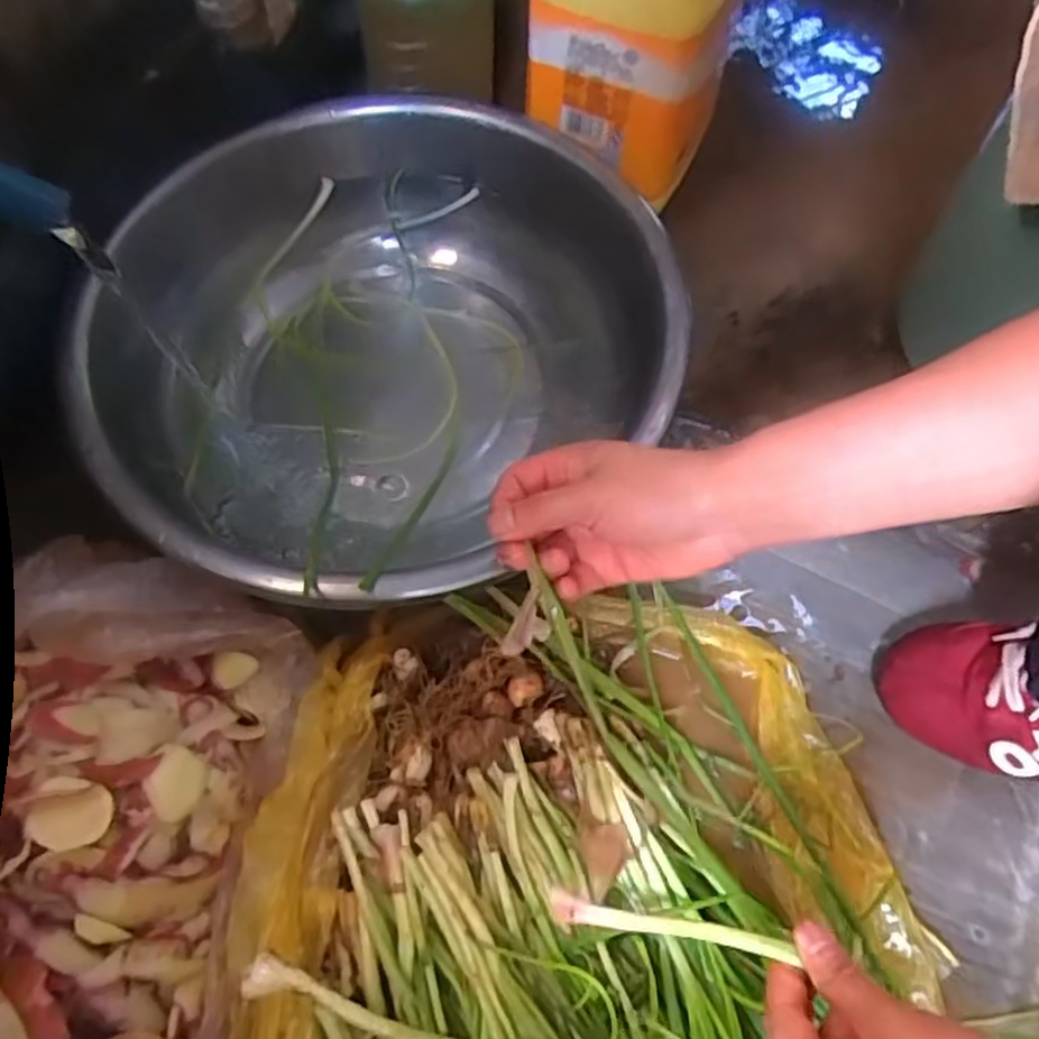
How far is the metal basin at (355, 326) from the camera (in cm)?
55.4
